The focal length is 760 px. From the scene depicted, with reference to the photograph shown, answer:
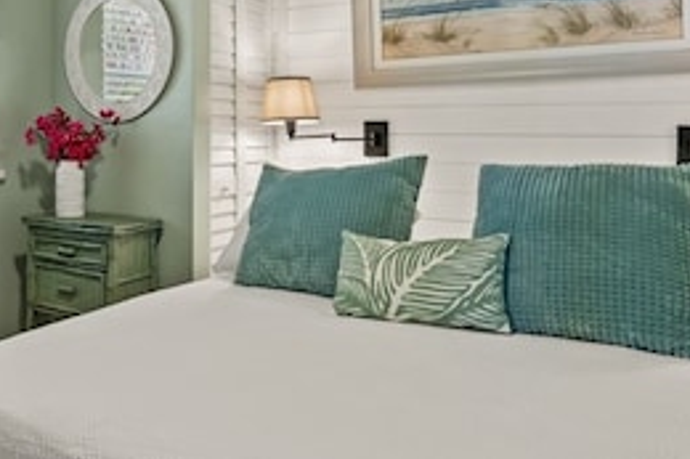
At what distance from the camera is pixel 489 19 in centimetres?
311

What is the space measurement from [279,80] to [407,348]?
5.29 ft

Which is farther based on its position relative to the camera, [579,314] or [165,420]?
[579,314]

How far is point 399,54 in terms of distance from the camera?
10.7 ft

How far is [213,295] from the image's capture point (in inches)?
93.3

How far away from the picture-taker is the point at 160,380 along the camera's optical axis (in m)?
1.60

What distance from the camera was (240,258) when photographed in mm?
2632

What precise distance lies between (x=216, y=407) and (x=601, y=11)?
220 cm

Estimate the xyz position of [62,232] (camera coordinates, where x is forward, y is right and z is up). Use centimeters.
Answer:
(291, -114, -2)

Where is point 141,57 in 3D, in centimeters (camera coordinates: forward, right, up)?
(305, -86, 73)

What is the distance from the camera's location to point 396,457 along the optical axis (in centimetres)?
133

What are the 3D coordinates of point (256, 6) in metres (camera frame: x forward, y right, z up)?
(3.37, -0.41, 1.02)

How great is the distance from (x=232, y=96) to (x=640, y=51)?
1.54 metres

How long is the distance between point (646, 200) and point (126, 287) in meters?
1.79

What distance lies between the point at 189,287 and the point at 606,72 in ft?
5.59

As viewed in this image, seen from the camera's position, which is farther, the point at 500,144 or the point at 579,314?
the point at 500,144

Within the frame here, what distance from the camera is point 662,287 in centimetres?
208

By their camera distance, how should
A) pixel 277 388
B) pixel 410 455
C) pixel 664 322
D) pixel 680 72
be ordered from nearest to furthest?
pixel 410 455
pixel 277 388
pixel 664 322
pixel 680 72

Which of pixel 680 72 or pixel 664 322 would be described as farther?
pixel 680 72

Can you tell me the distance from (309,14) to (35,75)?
1.28m

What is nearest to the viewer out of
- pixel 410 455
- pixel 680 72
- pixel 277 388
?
pixel 410 455

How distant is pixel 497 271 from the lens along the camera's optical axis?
220 cm

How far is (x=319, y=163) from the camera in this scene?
3.48 meters
